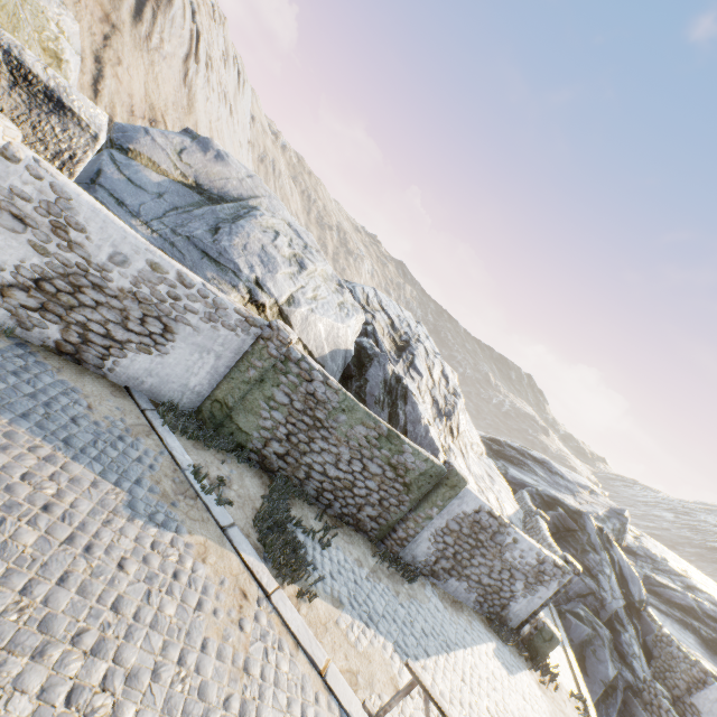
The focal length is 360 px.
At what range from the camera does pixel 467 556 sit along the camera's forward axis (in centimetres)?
1099

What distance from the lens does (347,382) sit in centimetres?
1280

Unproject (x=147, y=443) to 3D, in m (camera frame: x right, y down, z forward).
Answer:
(-4.21, 1.68, 7.14)

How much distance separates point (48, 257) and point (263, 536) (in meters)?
6.72

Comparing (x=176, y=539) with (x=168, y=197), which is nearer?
(x=176, y=539)

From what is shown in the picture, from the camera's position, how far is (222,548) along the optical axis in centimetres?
641

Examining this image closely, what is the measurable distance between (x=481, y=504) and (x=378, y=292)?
1361 cm

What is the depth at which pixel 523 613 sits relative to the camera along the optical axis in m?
11.9

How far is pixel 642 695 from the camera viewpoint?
631 inches

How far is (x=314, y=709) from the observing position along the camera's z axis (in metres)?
5.28

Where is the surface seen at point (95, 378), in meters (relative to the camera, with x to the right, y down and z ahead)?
(-5.54, 0.41, 7.57)

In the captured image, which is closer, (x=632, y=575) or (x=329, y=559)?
(x=329, y=559)

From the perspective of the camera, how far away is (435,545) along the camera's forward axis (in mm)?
10703

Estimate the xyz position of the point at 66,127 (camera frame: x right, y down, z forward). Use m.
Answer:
(-5.80, -4.60, 7.12)

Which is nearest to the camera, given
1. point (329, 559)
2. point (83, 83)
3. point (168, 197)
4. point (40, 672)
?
point (40, 672)

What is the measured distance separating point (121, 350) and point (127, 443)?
6.92ft

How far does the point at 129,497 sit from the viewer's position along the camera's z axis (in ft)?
19.3

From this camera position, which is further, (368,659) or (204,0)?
(204,0)

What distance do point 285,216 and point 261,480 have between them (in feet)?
34.2

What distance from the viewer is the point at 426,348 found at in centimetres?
2036

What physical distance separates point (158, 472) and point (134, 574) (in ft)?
6.78

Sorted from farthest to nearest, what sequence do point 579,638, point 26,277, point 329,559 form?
1. point 579,638
2. point 329,559
3. point 26,277

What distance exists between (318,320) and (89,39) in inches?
948
